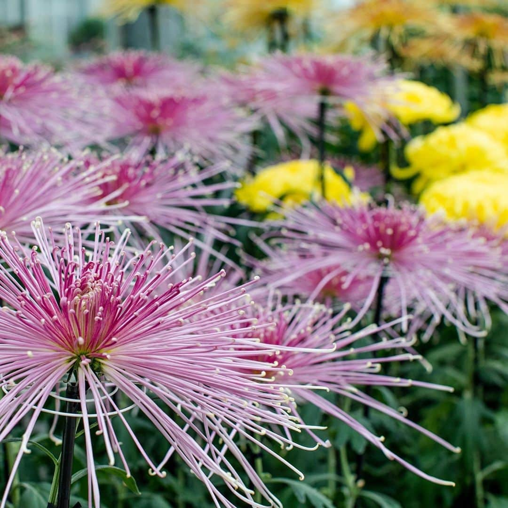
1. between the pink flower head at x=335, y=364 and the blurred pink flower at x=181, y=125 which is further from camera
blurred pink flower
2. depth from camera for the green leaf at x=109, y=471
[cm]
87.0
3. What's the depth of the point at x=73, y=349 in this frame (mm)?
813
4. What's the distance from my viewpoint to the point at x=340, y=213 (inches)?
47.0
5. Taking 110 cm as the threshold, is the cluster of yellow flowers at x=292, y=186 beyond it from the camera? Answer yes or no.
yes
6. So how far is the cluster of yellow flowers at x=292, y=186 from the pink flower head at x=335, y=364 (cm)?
50.0
